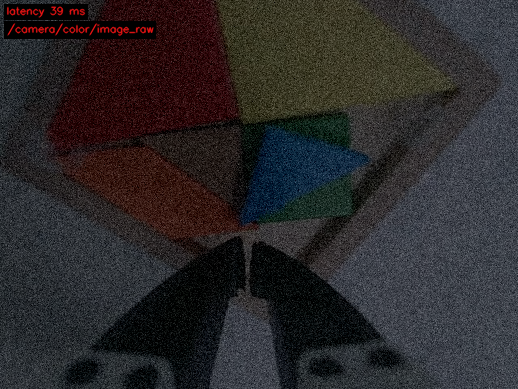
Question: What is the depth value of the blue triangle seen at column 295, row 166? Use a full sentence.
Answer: From the viewpoint of this photo, the blue triangle seen at column 295, row 166 is 12.2 cm away.

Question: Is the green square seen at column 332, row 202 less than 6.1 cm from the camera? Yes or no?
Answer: No.

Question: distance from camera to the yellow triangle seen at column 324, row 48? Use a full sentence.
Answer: Measured from the camera, the yellow triangle seen at column 324, row 48 is 11.4 cm away.

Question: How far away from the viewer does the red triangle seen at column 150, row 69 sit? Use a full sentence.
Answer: The distance from the camera to the red triangle seen at column 150, row 69 is 11.9 cm.

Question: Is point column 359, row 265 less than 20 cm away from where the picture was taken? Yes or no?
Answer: Yes.

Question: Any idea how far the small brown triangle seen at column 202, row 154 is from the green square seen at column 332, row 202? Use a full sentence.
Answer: The distance separating the small brown triangle seen at column 202, row 154 and the green square seen at column 332, row 202 is roughly 4.9 cm.

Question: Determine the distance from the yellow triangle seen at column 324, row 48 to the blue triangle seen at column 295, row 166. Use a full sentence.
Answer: A string stretched from the yellow triangle seen at column 324, row 48 to the blue triangle seen at column 295, row 166 would measure 3.7 cm.

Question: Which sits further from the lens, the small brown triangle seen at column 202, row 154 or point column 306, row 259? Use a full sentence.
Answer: Given point column 306, row 259 and the small brown triangle seen at column 202, row 154, the farther one from the lens is point column 306, row 259.

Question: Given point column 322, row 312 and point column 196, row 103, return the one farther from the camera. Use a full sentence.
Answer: Of point column 322, row 312 and point column 196, row 103, the more remote from the camera is point column 196, row 103.

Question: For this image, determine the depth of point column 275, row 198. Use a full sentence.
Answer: Relative to the camera, point column 275, row 198 sits at a depth of 12.6 cm.

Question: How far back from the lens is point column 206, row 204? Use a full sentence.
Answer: The depth of point column 206, row 204 is 13.3 cm.

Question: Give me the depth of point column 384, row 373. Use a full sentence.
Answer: In this image, the depth of point column 384, row 373 is roughly 7.2 cm.

